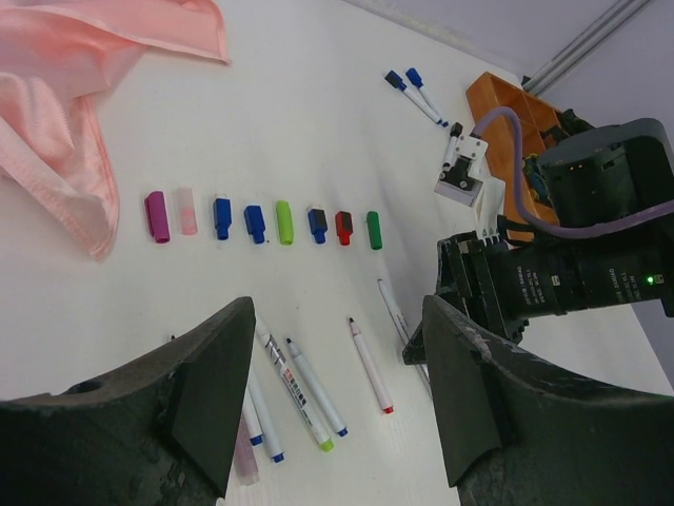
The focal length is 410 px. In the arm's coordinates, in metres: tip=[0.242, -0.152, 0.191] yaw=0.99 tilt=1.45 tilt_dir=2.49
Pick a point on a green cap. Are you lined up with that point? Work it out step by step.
Green cap: pixel (284, 216)
Spot straight below the gripper: (209, 400)
Gap right in the image: about 0.039 m
Gap up in the image: about 0.163 m
Image right, in the arm's axes = (cos(yaw), sin(yaw)) = (cos(0.99), sin(0.99)) = (0.549, 0.836)
Image up, in the arm's axes = (-sin(yaw), cos(yaw)) = (-0.836, 0.549)
Move = gap right * image right + gap up * image up = 0.039 * (0.549, 0.836) + 0.163 * (-0.836, 0.549) = (-0.115, 0.122) m
Target = tip + move = (0.242, -0.152) + (-0.115, 0.122) = (0.127, -0.030) m
Distance to move = sqrt((-0.115)^2 + 0.122^2) = 0.168 m
Lined up (within 0.02 m)? 0.168 >= 0.02, so no
